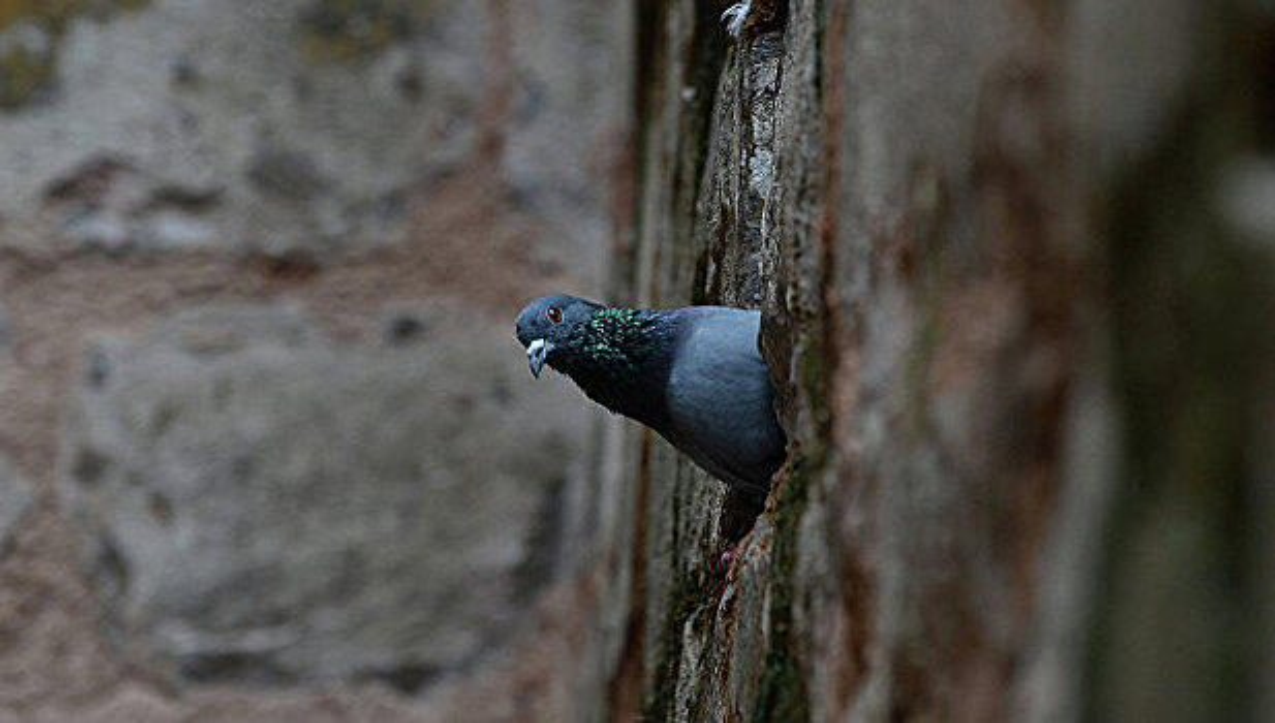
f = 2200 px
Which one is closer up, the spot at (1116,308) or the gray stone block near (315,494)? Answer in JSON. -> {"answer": "spot at (1116,308)"}
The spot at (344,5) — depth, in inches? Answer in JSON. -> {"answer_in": 65.9}
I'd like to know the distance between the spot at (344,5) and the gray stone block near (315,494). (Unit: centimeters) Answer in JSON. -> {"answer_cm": 37.2}
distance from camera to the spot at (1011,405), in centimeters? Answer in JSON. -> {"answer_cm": 87.8}
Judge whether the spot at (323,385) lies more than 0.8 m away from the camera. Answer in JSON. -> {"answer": true}
